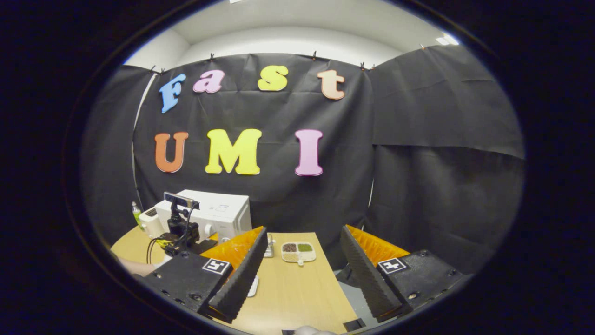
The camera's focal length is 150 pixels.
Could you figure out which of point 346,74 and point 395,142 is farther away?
Probably point 346,74.

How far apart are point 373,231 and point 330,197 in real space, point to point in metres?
About 0.489 metres.

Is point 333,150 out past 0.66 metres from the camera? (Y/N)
Y.

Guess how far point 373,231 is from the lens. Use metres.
About 0.959 metres.

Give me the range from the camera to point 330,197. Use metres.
I'd estimate 1.003 metres.

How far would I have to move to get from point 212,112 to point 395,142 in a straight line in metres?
1.246 metres or so.

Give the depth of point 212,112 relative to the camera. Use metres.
I'd say 0.816 metres.

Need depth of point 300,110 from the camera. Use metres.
It's about 0.925 metres away.

